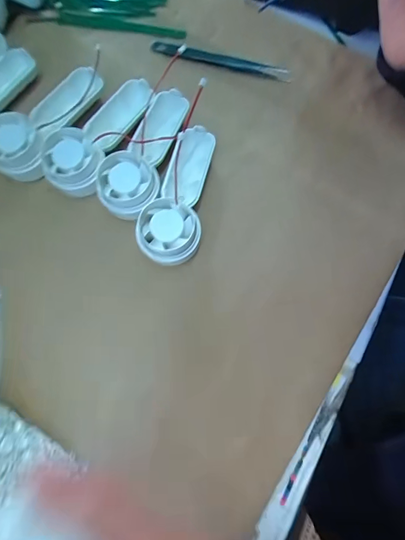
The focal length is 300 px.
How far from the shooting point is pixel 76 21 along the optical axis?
29.3cm

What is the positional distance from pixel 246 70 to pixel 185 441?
1.011ft

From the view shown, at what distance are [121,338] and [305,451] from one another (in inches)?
6.06

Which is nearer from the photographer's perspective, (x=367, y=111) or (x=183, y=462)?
(x=183, y=462)

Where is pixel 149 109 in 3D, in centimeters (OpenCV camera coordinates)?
(-4.3, -13.2, 25.0)

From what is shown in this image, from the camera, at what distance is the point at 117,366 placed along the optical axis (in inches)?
9.26

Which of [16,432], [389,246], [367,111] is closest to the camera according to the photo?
[16,432]

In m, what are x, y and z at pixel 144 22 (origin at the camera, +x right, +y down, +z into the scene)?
(-0.054, -0.233, 0.287)

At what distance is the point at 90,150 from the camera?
0.780ft

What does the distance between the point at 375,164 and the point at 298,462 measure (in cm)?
23.6

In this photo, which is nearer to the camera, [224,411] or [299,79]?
[224,411]

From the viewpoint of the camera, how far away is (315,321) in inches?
8.87

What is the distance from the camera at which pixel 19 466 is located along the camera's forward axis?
188mm

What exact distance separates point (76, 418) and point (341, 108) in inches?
13.00

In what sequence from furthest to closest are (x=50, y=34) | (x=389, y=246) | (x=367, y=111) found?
(x=50, y=34) → (x=367, y=111) → (x=389, y=246)

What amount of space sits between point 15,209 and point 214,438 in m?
0.240

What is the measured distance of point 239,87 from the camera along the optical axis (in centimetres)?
27.0

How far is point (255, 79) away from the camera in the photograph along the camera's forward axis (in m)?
0.270

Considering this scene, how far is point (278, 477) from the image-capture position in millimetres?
204

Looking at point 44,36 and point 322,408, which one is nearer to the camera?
point 322,408

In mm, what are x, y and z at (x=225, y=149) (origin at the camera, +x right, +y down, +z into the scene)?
(20, -103, 260)

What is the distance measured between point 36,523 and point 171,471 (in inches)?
4.65

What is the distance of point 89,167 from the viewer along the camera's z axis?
0.230 m
